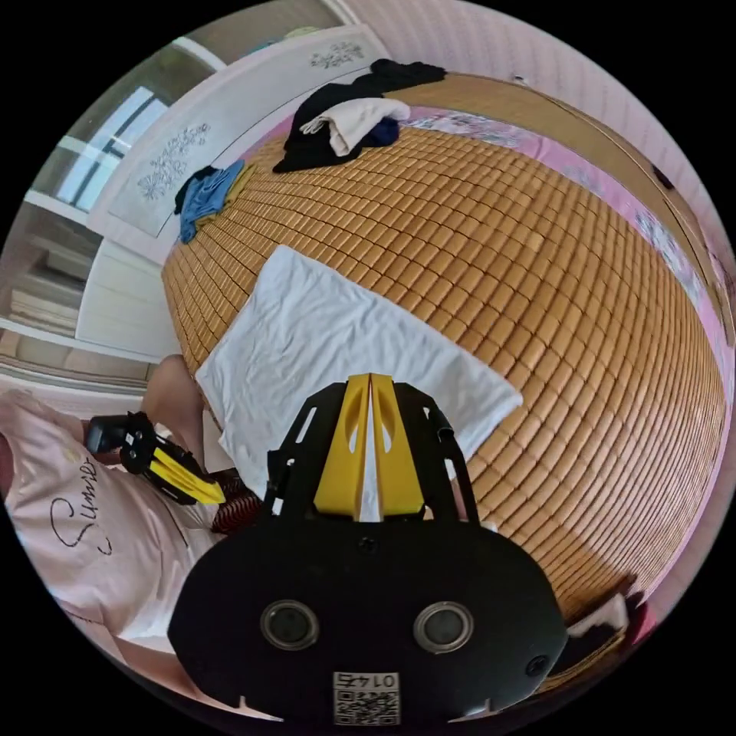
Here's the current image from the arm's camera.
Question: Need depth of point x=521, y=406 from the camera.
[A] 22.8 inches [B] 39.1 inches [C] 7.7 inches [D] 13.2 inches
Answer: C

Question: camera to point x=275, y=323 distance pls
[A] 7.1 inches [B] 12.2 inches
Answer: B

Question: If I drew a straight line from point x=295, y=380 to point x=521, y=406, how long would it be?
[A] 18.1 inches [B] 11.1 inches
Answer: B

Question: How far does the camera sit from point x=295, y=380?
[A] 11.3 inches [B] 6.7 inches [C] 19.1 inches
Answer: A

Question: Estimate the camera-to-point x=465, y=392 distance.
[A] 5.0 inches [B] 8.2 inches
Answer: B

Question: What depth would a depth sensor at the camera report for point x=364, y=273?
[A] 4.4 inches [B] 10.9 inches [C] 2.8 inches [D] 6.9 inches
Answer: B

